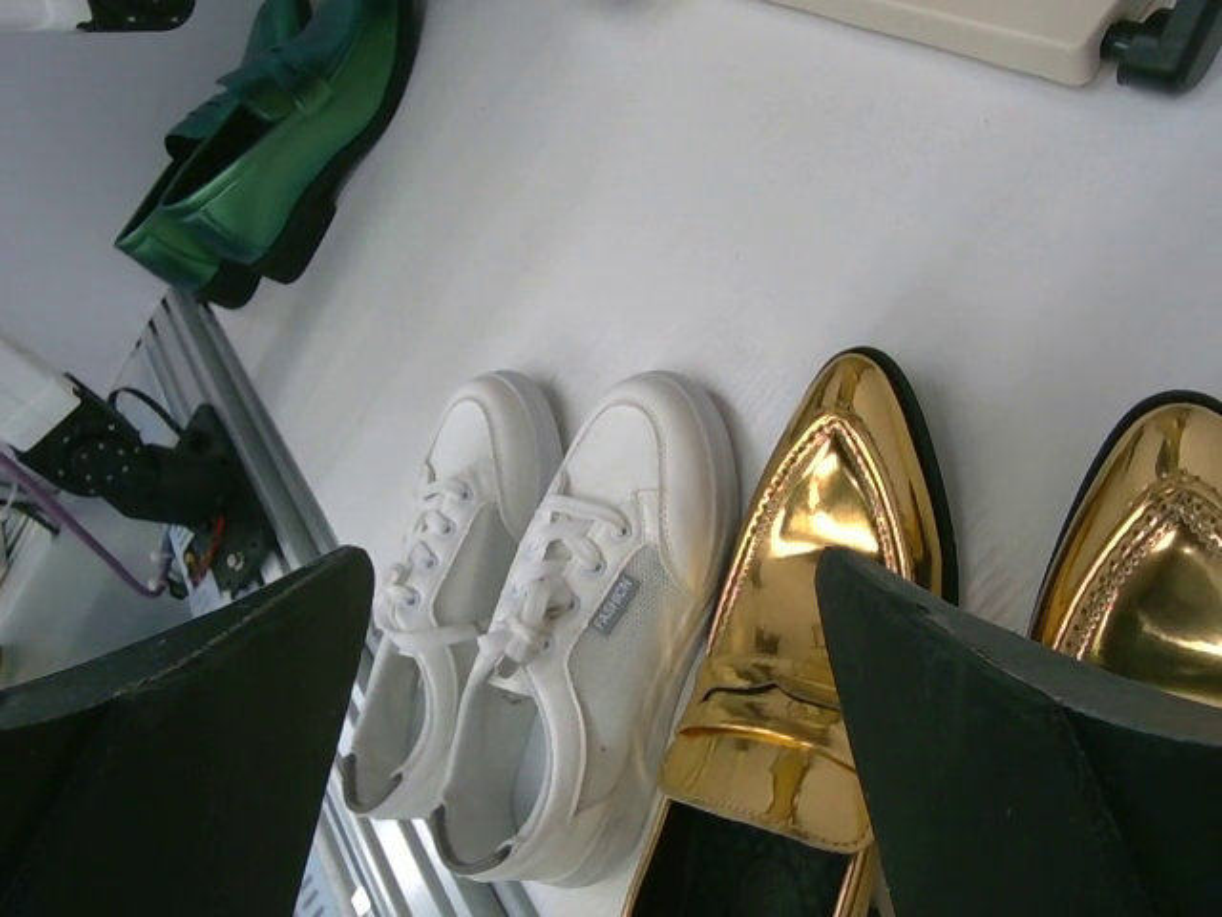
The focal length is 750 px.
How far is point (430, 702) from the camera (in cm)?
34.6
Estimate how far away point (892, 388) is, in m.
0.283
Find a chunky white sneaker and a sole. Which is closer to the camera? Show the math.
Chunky white sneaker: pixel (587, 650), depth ~ 31.6 cm
Sole: pixel (291, 253), depth ~ 62.8 cm
Comparison: 31.6 < 62.8
Answer: chunky white sneaker
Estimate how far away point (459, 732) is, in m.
0.332
